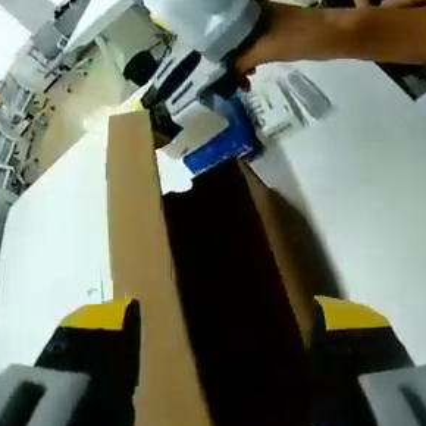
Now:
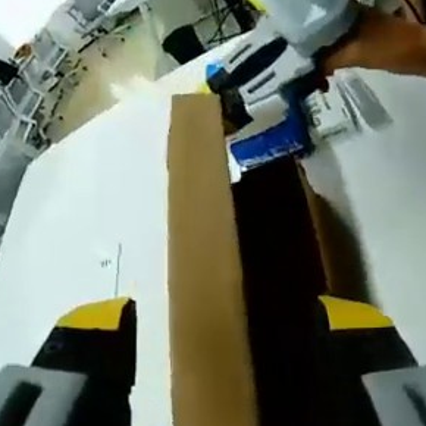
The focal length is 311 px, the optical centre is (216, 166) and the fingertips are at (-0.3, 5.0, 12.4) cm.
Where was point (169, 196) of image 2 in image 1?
[108, 214]
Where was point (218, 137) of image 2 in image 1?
[149, 150]
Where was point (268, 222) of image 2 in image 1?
[220, 224]
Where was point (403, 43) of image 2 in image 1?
[318, 30]
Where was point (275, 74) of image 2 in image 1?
[192, 83]
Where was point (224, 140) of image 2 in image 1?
[154, 152]
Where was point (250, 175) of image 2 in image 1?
[199, 182]
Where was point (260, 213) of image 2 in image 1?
[209, 219]
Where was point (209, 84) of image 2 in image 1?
[142, 102]
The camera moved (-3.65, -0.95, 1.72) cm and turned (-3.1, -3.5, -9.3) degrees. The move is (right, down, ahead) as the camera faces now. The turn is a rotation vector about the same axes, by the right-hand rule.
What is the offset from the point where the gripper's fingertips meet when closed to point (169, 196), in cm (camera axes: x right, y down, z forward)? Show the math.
Match in image 1: (108, 214)
Lens distortion: too large to triangulate
Depth: about 19.1 cm
Right of the camera = (x - centre x) * depth / focal length = (169 - 216) * 19.1 / 311 = -2.9 cm
Down from the camera = (y - centre y) * depth / focal length = (196 - 166) * 19.1 / 311 = 1.8 cm
Offset = (right, down, depth) - fingertips = (-2.9, 1.8, 19.1) - (-0.3, 5.0, 12.4) = (-2.6, -3.2, 6.7) cm
Is that point where the fingertips would close? no
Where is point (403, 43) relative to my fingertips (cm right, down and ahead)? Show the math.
Match in image 1: (318, 30)
Lens distortion: too large to triangulate
Depth: about 20.4 cm
Right of the camera: about 15.1 cm
Down from the camera: about -10.0 cm
Offset = (right, down, depth) - fingertips = (15.1, -10.0, 20.4) - (-0.3, 5.0, 12.4) = (15.4, -15.0, 8.0) cm
Is that point where the fingertips would close? no
